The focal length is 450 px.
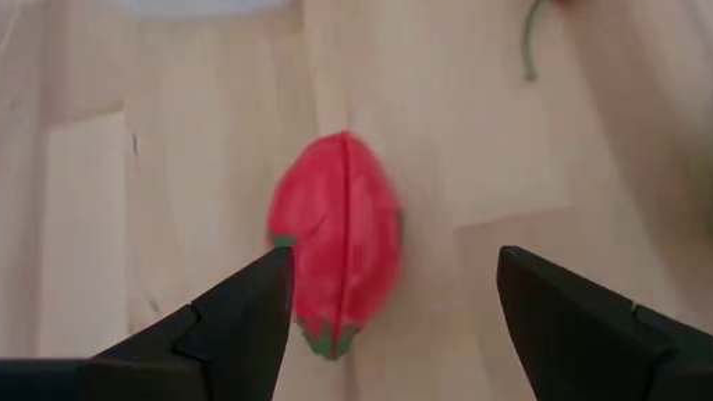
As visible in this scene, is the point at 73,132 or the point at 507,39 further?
the point at 73,132

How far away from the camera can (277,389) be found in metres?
0.173

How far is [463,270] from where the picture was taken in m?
0.172

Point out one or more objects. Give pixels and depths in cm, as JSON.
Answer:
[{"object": "red oval produce", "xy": [337, 242], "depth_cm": 13.9}]

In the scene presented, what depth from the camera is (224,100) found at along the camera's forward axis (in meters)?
0.206

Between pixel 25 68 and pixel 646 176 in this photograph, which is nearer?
pixel 646 176

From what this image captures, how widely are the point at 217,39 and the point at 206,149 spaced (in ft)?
0.184

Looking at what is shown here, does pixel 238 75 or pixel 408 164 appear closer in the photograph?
pixel 408 164

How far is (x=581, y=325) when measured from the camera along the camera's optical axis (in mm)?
75

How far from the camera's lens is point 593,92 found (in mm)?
180

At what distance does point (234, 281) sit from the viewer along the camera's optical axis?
0.275ft

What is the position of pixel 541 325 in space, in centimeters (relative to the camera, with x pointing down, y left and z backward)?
(2.4, -3.6, -8.7)

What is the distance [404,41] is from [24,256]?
19.6 cm

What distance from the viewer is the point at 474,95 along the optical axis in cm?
18.8

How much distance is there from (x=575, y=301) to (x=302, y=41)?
0.171 m

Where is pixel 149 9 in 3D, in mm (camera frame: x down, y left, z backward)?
(-97, 104, -226)

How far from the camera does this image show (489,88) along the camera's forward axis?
7.38 inches

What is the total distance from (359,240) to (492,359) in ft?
0.228
